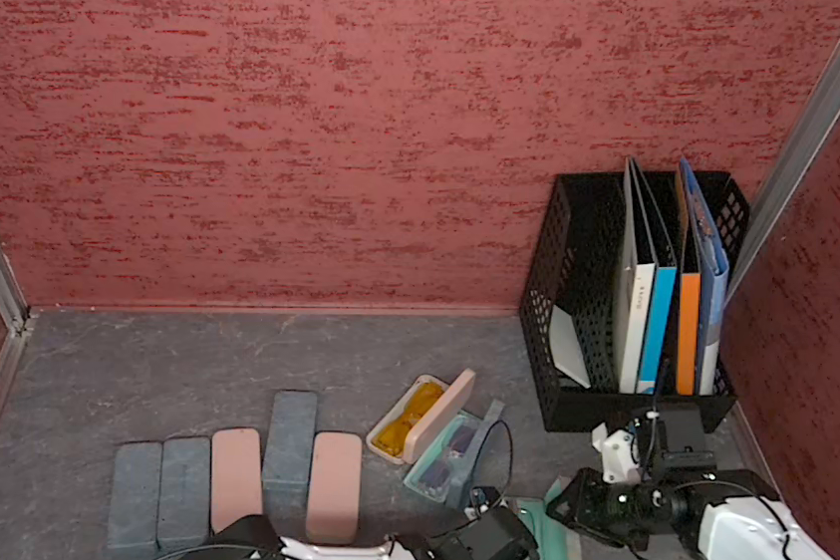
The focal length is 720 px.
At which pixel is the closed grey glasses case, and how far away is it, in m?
(138, 467), 0.999 m
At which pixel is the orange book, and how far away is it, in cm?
(688, 291), 89.4 cm
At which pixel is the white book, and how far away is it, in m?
(634, 293), 0.897 m
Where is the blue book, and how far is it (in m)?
(712, 286), 0.867 m
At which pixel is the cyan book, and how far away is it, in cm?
(658, 348), 96.2 cm
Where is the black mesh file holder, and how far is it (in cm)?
(568, 313), 121.9 cm
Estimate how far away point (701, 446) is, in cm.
69.6
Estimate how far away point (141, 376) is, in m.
1.142
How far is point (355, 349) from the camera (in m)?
1.189
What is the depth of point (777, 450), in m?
1.085
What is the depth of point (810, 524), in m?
1.007
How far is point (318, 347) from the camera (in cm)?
118.9
